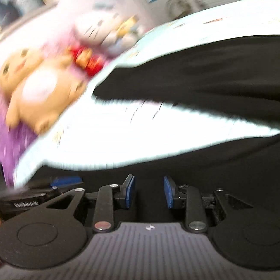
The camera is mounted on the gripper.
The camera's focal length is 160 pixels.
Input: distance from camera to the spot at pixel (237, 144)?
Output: 5.3 inches
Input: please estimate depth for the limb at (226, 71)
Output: 8.8 inches
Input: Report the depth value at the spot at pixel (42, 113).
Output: 31.1 inches
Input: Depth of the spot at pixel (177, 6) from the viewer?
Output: 65.3 inches
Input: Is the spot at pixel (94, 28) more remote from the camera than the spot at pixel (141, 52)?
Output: yes
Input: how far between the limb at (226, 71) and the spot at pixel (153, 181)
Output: 8.5 inches
